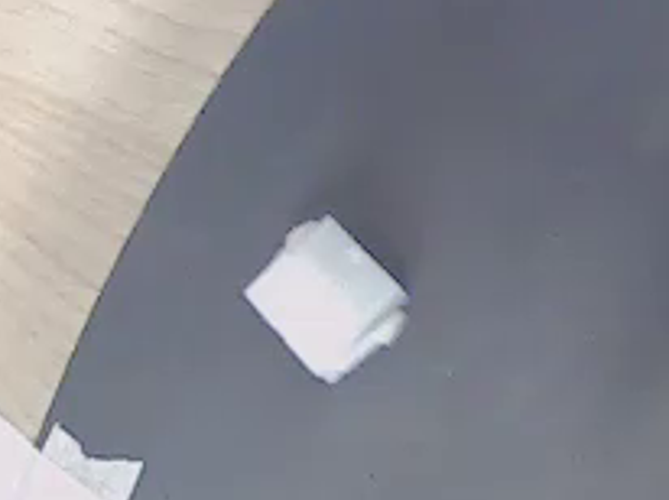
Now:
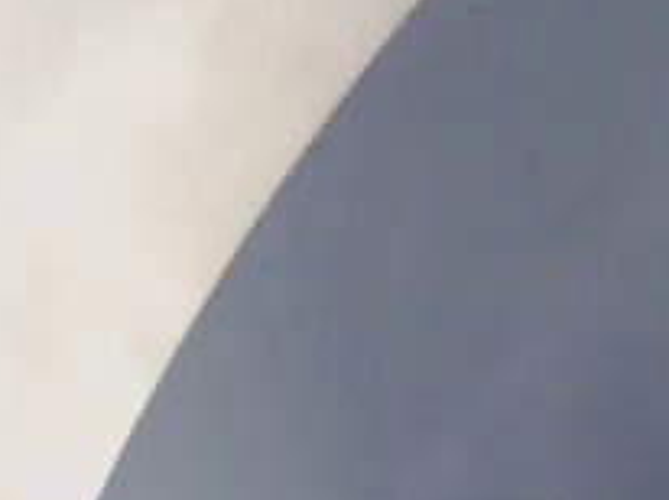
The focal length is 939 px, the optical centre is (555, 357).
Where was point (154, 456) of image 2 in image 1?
[233, 80]
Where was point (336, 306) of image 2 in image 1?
[316, 6]
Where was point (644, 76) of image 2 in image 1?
out of view
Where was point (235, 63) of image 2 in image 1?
out of view
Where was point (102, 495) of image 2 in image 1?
[205, 105]
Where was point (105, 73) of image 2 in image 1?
out of view
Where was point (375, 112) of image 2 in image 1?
out of view
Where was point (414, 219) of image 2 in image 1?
out of view
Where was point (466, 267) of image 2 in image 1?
out of view
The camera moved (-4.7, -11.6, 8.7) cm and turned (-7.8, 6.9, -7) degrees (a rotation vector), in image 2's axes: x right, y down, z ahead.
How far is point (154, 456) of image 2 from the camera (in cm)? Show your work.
In image 1: (233, 80)
Lens distortion: too large to triangulate
Depth ≈ 9.4 cm
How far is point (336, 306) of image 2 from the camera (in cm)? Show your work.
In image 1: (316, 6)
Lens distortion: too large to triangulate
Depth ≈ 9.6 cm
